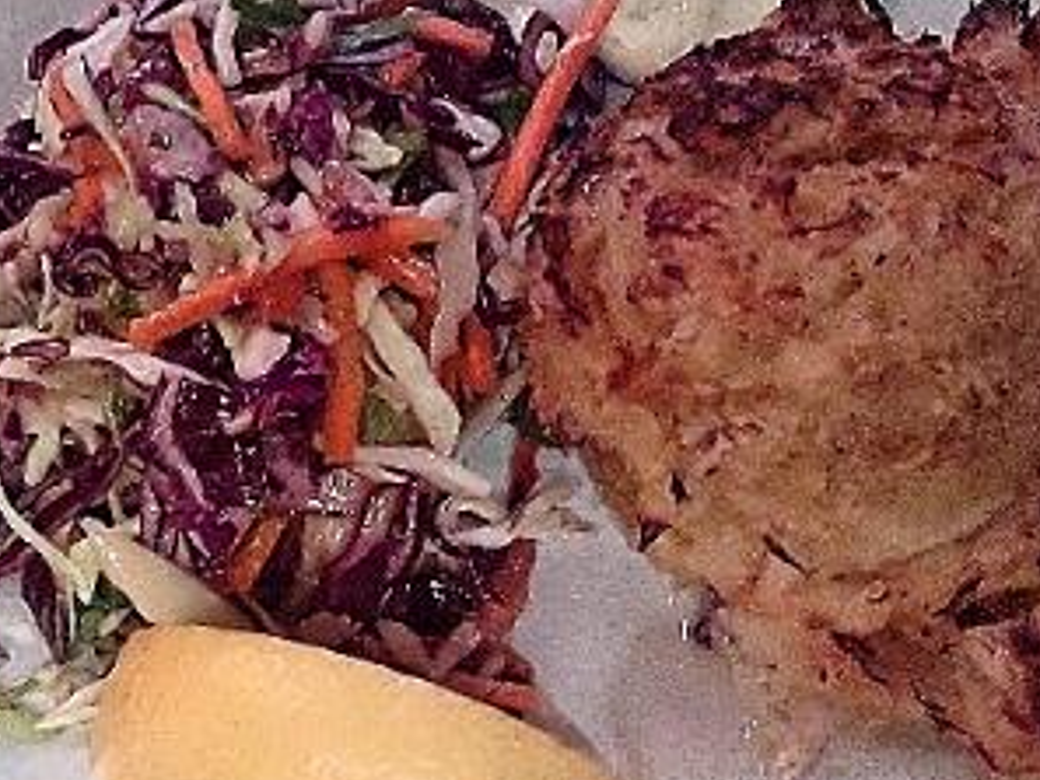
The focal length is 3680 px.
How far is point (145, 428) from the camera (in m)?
0.436
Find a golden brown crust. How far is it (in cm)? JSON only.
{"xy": [922, 365], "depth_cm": 37.6}
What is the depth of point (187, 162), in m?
0.443
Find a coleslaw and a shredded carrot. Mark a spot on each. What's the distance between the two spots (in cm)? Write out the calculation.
Coleslaw: pixel (246, 316), depth ≈ 43.7 cm
Shredded carrot: pixel (281, 267), depth ≈ 43.6 cm
Offset in the image plane ≈ 0.7 cm
Depth offset = 43.7 - 43.6 = 0.1 cm
Total distance = sqrt(offset in the image plane^2 + depth offset^2) = sqrt(0.7^2 + 0.1^2) = 0.7 cm
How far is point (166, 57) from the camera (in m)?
0.446
